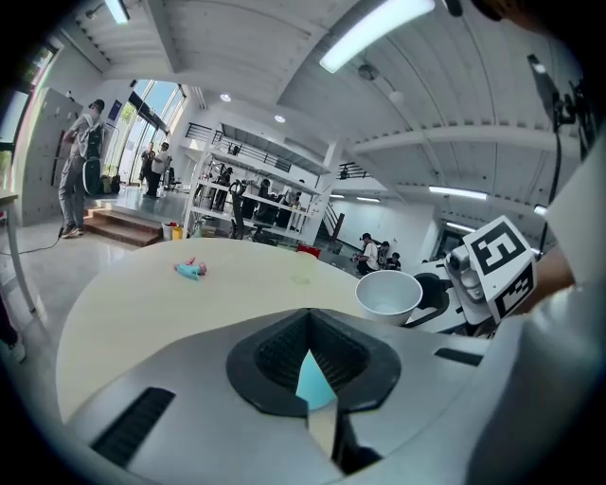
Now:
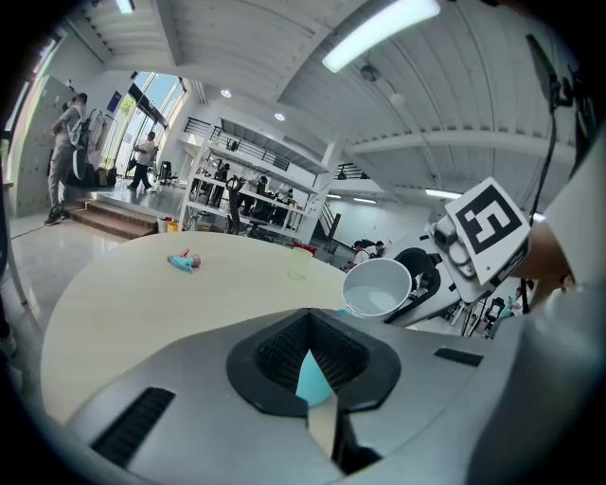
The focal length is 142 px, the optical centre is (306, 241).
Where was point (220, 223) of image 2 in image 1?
[224, 226]
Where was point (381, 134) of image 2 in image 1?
[381, 132]
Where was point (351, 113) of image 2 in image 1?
[351, 112]
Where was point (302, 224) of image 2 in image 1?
[306, 226]
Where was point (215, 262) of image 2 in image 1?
[220, 269]
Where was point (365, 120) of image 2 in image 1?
[366, 119]
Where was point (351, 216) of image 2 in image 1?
[355, 215]
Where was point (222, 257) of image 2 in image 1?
[227, 263]
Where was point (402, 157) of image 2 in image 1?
[404, 155]
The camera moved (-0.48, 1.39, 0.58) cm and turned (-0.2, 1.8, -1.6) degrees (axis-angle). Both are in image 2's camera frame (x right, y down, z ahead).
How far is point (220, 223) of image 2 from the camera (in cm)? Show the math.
In image 1: (224, 226)
Lens distortion: too large to triangulate
Depth ≈ 276.6 cm
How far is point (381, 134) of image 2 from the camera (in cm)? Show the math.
In image 1: (381, 132)
Lens distortion: too large to triangulate
Depth ≈ 209.3 cm
